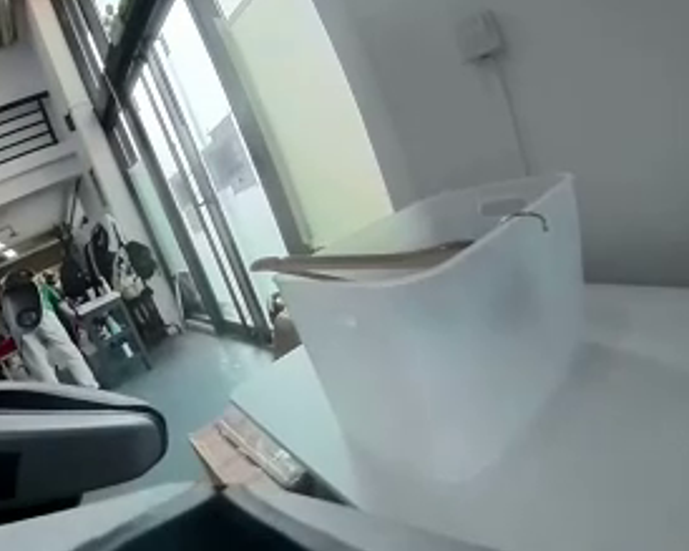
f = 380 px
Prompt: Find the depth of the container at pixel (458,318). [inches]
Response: Roughly 13.4 in

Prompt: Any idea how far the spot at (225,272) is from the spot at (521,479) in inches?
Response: Roughly 108.6 in

